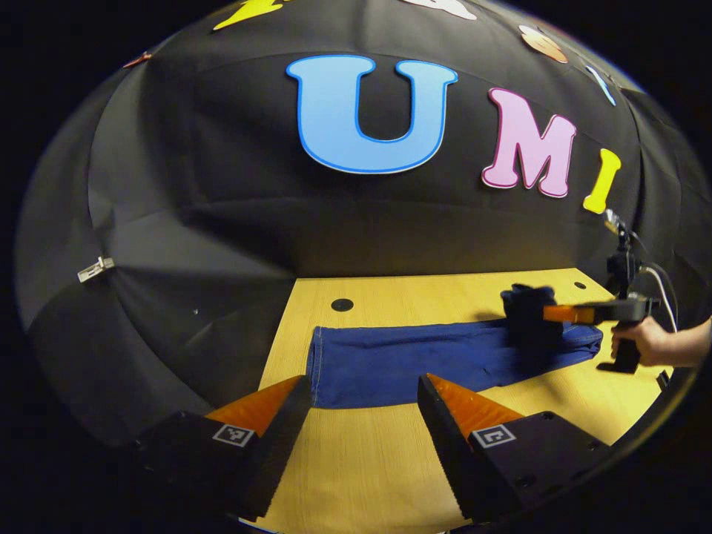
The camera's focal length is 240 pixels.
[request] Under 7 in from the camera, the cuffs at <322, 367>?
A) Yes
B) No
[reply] B
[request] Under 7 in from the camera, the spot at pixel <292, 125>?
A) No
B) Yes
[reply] A
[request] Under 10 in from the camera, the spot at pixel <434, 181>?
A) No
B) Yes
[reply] A
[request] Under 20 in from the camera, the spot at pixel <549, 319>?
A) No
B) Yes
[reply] B
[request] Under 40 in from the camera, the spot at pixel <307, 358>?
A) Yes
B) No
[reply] A
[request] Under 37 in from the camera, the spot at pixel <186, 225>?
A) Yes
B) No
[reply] A
